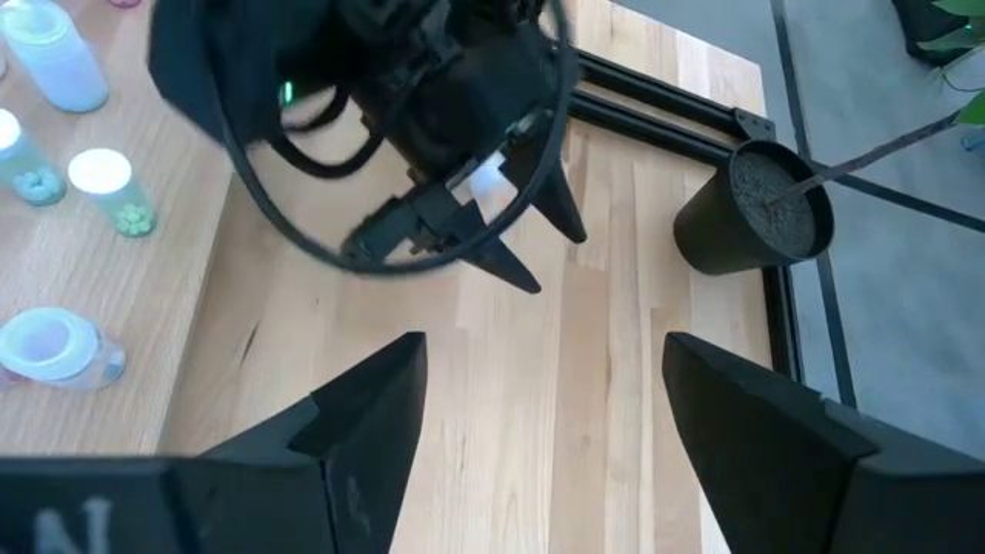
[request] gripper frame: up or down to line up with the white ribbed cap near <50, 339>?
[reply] down
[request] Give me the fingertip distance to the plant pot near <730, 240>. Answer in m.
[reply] 0.401 m
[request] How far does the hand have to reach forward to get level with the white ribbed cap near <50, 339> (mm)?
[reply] 102 mm
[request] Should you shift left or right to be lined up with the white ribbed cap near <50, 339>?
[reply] left
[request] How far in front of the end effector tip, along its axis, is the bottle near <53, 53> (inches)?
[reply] 8.2 in
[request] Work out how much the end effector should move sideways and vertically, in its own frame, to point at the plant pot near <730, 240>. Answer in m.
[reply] right: 0.203 m and down: 0.072 m
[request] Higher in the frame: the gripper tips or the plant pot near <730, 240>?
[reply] the plant pot near <730, 240>
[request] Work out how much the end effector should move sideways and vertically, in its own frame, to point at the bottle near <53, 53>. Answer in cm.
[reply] left: 26.5 cm and up: 7.7 cm
